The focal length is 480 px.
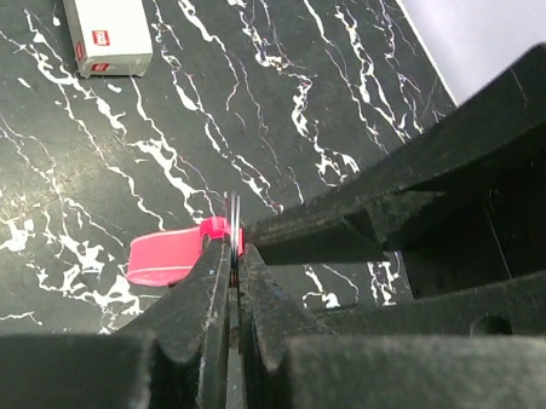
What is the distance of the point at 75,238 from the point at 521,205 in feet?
0.976

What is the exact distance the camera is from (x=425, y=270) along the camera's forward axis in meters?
0.188

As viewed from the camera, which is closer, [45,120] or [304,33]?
[45,120]

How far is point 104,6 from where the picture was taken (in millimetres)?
347

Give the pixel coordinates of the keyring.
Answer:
(164,258)

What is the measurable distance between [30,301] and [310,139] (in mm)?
298

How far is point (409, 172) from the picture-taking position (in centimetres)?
15.0

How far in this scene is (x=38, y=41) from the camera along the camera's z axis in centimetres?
34.9

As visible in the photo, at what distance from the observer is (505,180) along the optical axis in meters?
0.153

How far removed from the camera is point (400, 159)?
153 mm

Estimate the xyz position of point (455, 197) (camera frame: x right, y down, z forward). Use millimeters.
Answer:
(60, -2, 161)

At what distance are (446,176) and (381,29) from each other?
0.487m

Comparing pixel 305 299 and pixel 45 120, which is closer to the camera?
pixel 45 120

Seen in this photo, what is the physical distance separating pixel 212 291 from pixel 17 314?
0.278m

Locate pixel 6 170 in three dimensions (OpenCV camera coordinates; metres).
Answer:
(-0.190, -0.024, 0.325)

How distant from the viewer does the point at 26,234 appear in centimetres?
32.6

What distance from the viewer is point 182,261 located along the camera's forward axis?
0.565ft

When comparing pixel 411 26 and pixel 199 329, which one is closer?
pixel 199 329
